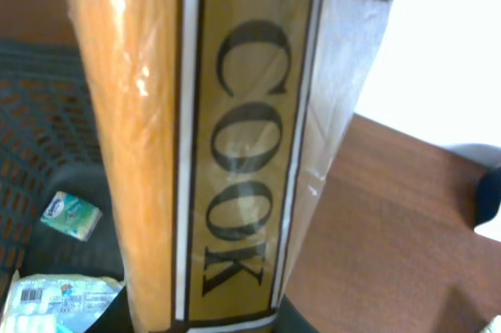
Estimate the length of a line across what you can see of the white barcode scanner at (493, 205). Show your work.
Physical size: about 11.8 cm
Edge pixels: (493, 170), (493, 238)
Apparent size = 238 - 170 = 68 px
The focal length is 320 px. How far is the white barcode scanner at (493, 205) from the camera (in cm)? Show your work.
Distance = focal length * physical size / apparent size = 320 * 11.8 / 68 = 55.5 cm
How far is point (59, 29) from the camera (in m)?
0.50
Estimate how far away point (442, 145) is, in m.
0.61
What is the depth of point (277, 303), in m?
0.07
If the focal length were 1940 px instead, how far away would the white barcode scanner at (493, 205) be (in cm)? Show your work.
Distance = focal length * physical size / apparent size = 1940 * 11.8 / 68 = 336.6 cm
